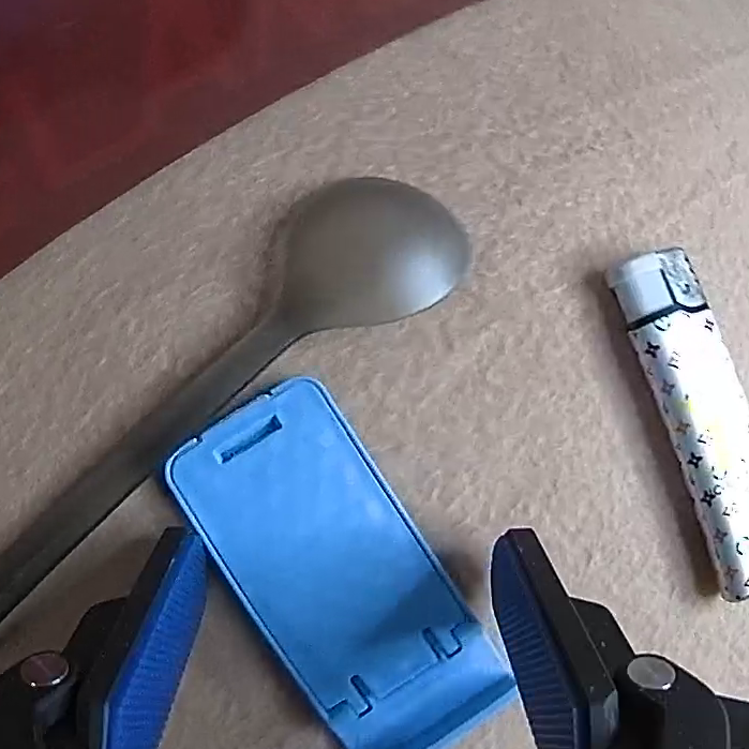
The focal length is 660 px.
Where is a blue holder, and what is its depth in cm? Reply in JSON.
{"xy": [289, 500], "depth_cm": 12.2}
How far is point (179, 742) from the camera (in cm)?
11.5
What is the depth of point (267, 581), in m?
0.118
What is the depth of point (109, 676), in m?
0.075
